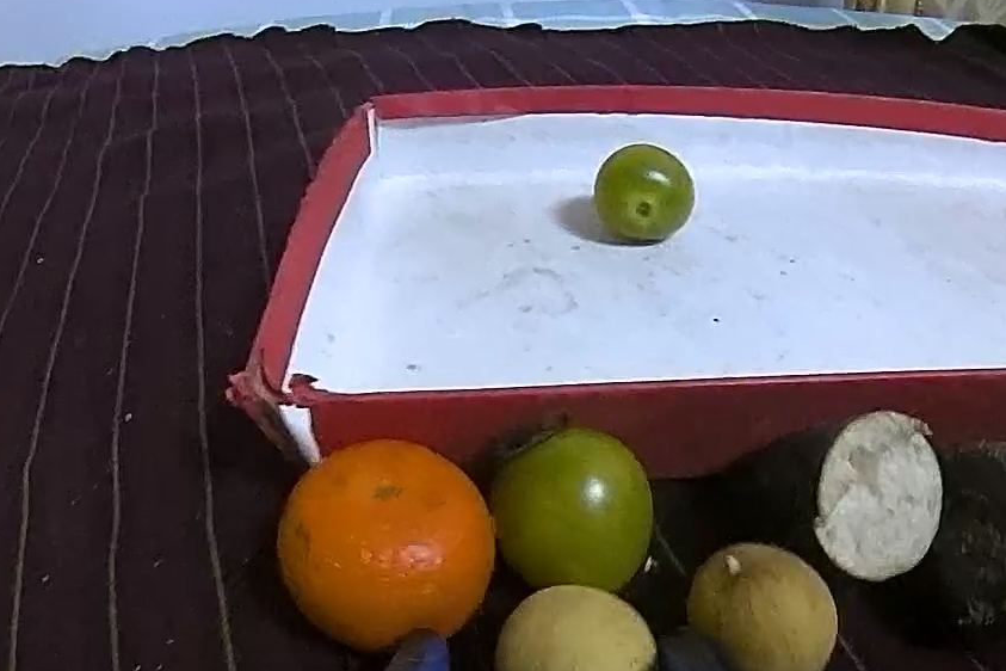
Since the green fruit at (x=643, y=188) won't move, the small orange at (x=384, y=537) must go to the right in the image to meet it.
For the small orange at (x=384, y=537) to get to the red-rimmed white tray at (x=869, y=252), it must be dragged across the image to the right.
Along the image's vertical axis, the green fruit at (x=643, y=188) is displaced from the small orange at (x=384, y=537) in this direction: up.
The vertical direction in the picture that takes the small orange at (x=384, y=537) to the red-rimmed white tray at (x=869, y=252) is up.
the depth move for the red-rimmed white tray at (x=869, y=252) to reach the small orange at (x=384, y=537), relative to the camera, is closer
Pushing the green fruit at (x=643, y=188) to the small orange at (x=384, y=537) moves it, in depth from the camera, closer
